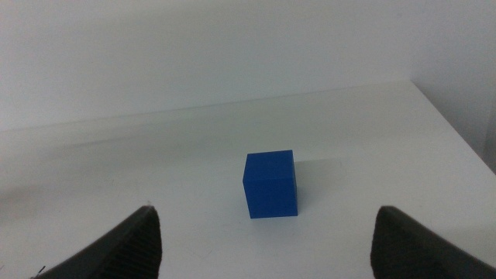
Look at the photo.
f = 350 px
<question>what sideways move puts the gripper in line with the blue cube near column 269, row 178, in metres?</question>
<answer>right 0.012</answer>
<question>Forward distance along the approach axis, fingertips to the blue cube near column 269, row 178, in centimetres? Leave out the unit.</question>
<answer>19.7</answer>
